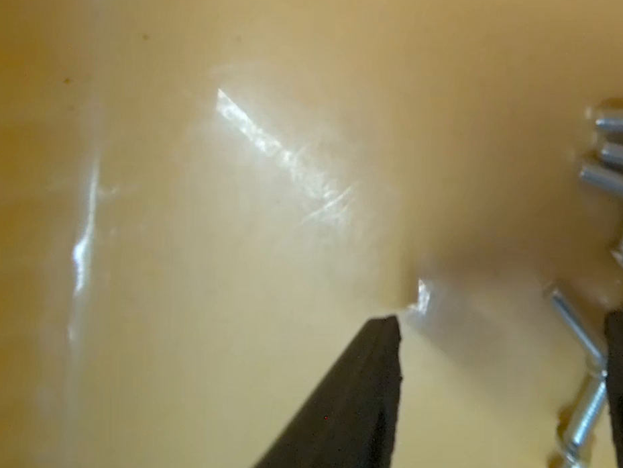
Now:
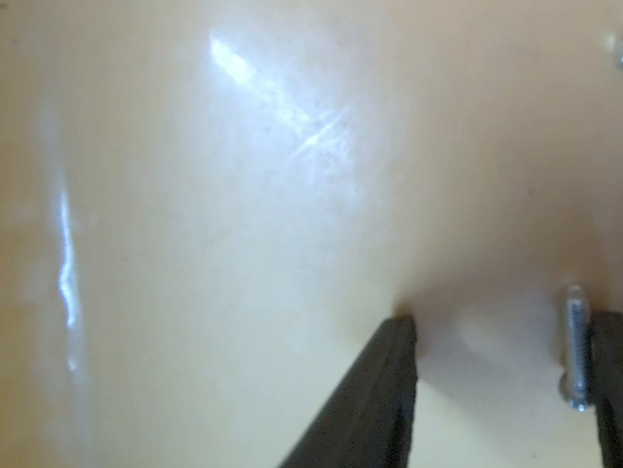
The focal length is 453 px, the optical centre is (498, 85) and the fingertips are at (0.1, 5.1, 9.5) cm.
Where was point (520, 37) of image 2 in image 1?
[500, 151]
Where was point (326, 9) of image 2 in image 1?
[341, 108]
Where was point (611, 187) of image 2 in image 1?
[564, 275]
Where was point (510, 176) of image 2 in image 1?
[483, 261]
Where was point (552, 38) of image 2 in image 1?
[526, 153]
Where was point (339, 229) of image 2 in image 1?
[328, 291]
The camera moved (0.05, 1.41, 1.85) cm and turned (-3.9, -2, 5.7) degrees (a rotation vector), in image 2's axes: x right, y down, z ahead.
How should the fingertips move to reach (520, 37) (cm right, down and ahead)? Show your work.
In image 1: (500, 151)
Lens distortion: small, but non-square pixels can throw off triangulation
Depth: about 8.4 cm
Right of the camera = (x - centre x) * depth / focal length = (520 - 498) * 8.4 / 453 = 0.4 cm
Down from the camera = (y - centre y) * depth / focal length = (37 - 85) * 8.4 / 453 = -0.9 cm
From the fingertips = (right, down, depth) - fingertips = (0.4, -0.9, 8.4) - (0.1, 5.1, 9.5) = (0.3, -6.0, -1.1) cm
Between the fingers? no
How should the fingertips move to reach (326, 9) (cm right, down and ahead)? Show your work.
In image 1: (341, 108)
Lens distortion: small, but non-square pixels can throw off triangulation
Depth: about 8.1 cm
Right of the camera = (x - centre x) * depth / focal length = (326 - 498) * 8.1 / 453 = -3.1 cm
Down from the camera = (y - centre y) * depth / focal length = (9 - 85) * 8.1 / 453 = -1.4 cm
From the fingertips = (right, down, depth) - fingertips = (-3.1, -1.4, 8.1) - (0.1, 5.1, 9.5) = (-3.2, -6.5, -1.4) cm
Between the fingers? no
